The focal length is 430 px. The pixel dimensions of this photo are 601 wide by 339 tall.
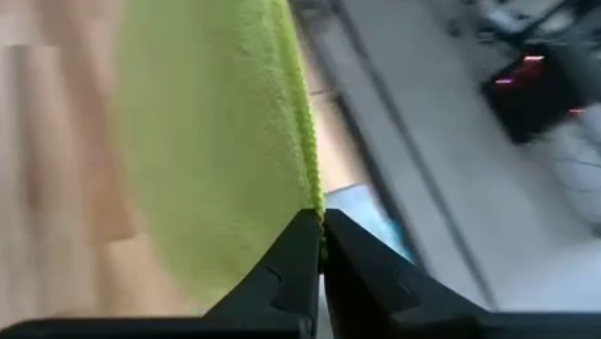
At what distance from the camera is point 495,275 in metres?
2.129

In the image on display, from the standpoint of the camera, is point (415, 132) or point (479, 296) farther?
point (415, 132)

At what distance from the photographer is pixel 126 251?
1.254 feet

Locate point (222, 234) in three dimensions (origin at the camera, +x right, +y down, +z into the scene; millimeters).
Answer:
(-29, 24, 157)

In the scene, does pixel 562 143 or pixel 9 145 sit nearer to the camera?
pixel 9 145

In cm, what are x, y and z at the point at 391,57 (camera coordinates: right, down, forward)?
(56.3, -69.8, 264.1)

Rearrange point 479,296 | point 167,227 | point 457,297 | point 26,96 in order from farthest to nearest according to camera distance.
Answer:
point 479,296
point 26,96
point 167,227
point 457,297

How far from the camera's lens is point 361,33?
8.545 feet

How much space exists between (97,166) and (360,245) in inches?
15.08

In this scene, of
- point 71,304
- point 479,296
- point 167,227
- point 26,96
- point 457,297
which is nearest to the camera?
point 457,297

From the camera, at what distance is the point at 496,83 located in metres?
2.941

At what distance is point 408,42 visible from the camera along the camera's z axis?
2842 millimetres

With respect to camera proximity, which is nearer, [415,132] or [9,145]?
[9,145]

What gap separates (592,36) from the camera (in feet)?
9.203

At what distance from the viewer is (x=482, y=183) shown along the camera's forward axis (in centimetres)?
246.4

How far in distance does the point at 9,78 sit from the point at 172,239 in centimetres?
34.2

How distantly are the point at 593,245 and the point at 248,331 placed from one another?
3.310 m

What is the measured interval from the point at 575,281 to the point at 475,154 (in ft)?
2.892

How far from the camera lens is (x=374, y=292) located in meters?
0.066

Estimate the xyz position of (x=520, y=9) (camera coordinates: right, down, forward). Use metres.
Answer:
(1.641, -1.195, 3.191)

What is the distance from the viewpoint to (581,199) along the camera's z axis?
9.587 feet

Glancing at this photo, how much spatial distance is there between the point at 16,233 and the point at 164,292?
13.3 cm

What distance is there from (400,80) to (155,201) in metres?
2.534
